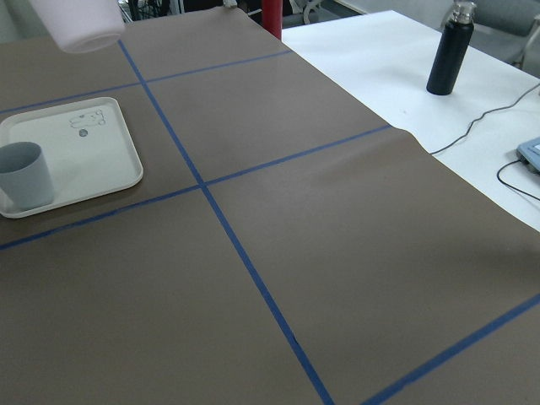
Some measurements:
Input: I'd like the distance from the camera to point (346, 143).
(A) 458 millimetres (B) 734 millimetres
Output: (B)
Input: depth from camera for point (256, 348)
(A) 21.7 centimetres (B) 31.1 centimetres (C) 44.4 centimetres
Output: (C)
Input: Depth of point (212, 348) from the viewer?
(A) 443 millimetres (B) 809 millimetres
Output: (A)
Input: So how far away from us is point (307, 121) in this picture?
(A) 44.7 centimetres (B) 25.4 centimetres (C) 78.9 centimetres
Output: (C)
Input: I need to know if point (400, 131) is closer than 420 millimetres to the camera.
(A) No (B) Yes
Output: (A)
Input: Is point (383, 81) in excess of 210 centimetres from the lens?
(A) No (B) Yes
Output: (A)
